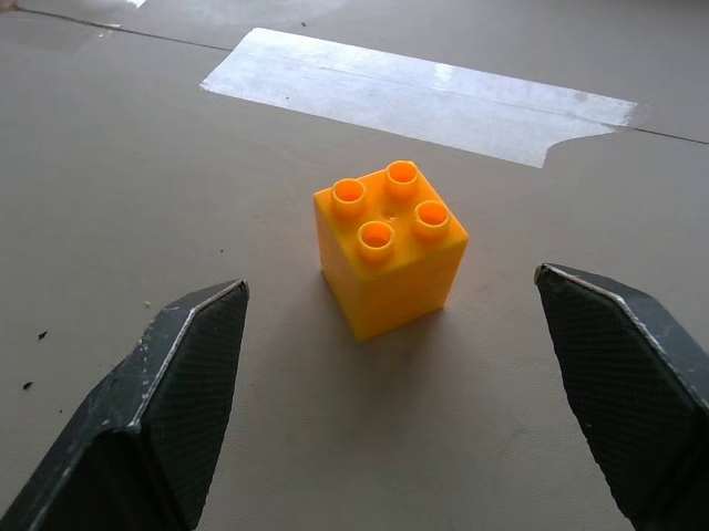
### Locate the upright yellow cube and estimate the distance from the camera (millimetres).
(x=387, y=248), 114 mm

